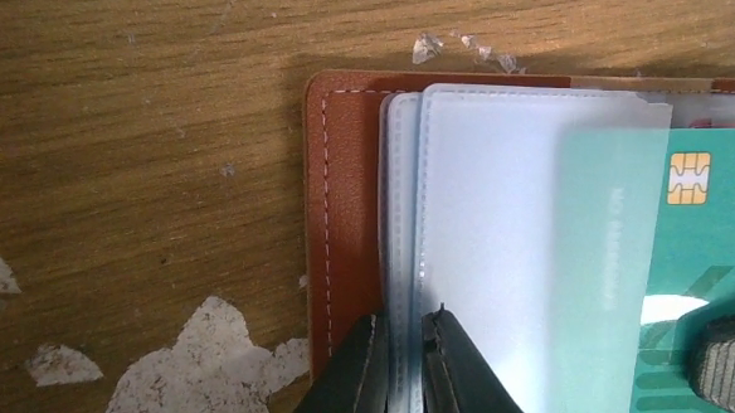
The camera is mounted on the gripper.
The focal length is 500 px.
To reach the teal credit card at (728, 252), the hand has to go right.
